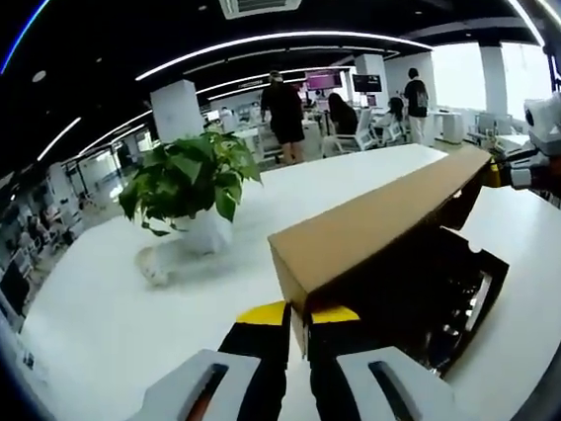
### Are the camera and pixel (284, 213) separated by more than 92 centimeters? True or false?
false

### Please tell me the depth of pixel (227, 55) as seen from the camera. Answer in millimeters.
3928 millimeters

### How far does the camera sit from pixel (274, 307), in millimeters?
98 millimeters

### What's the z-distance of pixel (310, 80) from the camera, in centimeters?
288.8 centimeters

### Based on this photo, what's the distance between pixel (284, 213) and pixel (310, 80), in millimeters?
3123 millimeters

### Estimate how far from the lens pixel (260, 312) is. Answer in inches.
3.7 inches

